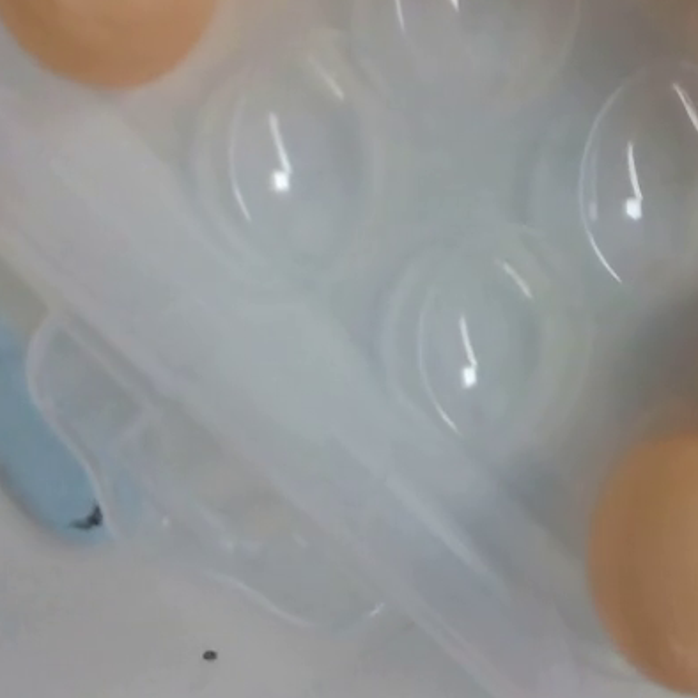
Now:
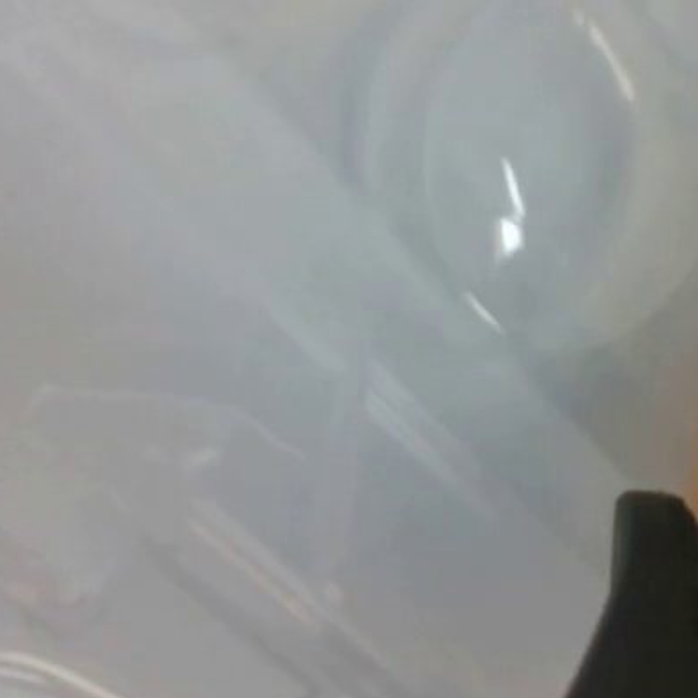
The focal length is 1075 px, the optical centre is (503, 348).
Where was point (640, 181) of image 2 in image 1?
[541, 347]
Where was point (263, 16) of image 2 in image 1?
[323, 268]
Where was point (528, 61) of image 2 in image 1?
[472, 283]
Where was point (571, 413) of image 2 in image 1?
[513, 493]
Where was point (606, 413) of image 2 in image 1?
[535, 492]
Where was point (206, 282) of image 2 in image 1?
[288, 422]
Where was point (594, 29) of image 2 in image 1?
[507, 264]
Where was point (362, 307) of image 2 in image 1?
[382, 432]
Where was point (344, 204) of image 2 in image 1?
[370, 370]
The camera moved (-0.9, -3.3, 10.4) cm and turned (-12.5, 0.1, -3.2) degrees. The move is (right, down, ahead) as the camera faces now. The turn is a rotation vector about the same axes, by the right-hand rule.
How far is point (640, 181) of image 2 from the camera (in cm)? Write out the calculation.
Same point in image 1: (541, 347)
Lens distortion: small
Without the rotation = (541, 347) rotated by (12.5, -0.1, 3.2) degrees = (547, 111)
Disparity in x = 547 - 640 = -93 px
Pixels from centre = 547 - 503 = 44 px
Depth = (focal length * move right - pixels from centre * move ahead) / disparity = (1075 * (-0.9) - 44 * 10.4) / (-93) = (-967.5 - 457.6) / (-93) = -1425.1 / (-93) = 15.3 cm
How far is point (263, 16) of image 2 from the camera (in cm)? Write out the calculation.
Same point in image 1: (323, 268)
Lens distortion: small
Without the rotation = (323, 268) rotated by (12.5, -0.1, 3.2) degrees = (325, 14)
Disparity in x = 325 - 263 = 62 px
Pixels from centre = 325 - 503 = -178 px
Depth = (focal length * move right - pixels from centre * move ahead) / disparity = (1075 * (-0.9) - (-178) * 10.4) / 62 = (-967.5 - (-1851.2)) / 62 = 883.7 / 62 = 14.3 cm
